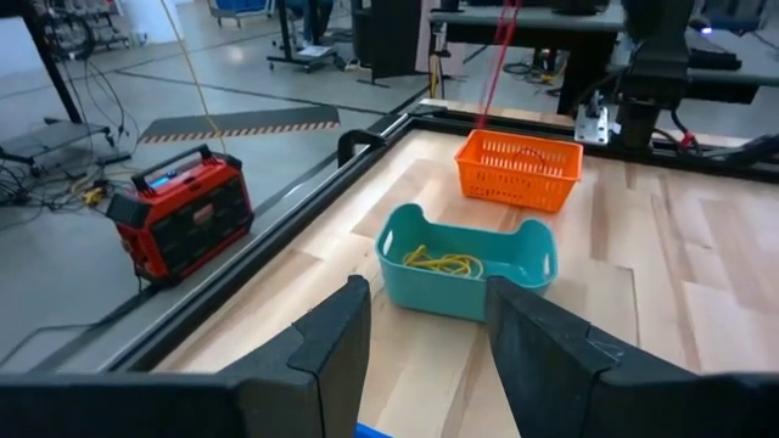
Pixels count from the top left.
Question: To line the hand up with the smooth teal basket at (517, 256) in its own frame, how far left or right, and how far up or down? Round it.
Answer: Right: 11 cm, then down: 11 cm

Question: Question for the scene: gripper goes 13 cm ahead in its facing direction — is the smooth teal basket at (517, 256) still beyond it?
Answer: Yes

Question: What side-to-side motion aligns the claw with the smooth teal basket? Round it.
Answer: Right: 11 cm

